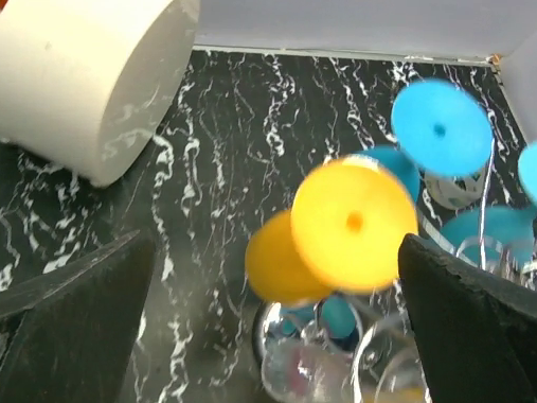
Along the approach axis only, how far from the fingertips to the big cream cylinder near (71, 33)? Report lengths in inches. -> Roughly 9.1 in.
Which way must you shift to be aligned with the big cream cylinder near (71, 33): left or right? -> Left.
